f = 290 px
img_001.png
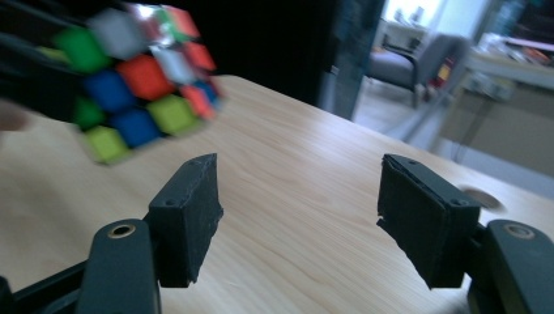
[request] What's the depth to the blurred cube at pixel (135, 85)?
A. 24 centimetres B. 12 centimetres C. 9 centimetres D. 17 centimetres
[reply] B. 12 centimetres
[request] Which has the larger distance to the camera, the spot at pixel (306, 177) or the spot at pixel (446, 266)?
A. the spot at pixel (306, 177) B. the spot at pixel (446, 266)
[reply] A. the spot at pixel (306, 177)
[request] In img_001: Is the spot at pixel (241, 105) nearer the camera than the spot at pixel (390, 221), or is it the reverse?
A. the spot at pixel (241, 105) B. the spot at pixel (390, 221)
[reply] B. the spot at pixel (390, 221)
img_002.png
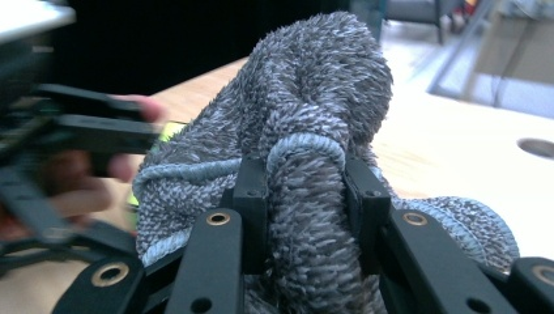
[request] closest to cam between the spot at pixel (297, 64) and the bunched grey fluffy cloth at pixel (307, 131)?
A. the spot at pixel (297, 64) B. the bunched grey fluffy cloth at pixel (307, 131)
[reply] B. the bunched grey fluffy cloth at pixel (307, 131)
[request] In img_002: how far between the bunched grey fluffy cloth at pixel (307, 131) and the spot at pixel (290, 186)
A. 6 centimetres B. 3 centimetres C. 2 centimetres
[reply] C. 2 centimetres
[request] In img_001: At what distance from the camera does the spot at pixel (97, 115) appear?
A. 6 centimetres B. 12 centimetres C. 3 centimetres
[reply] B. 12 centimetres
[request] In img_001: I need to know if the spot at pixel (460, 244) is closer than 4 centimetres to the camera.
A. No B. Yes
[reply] A. No
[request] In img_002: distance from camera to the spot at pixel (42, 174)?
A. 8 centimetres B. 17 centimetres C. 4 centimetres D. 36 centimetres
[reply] B. 17 centimetres
